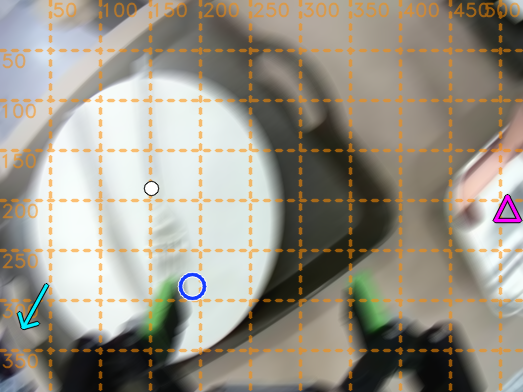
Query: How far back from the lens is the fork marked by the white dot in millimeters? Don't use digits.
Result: two hundred forty millimetres
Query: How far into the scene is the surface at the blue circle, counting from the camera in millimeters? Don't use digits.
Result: two hundred thirty-five millimetres
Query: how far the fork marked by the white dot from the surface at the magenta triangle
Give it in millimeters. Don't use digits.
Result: three hundred thirty-four millimetres
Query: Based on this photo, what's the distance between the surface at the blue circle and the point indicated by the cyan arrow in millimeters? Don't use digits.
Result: two hundred sixty-six millimetres
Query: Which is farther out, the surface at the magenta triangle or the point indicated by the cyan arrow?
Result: the point indicated by the cyan arrow
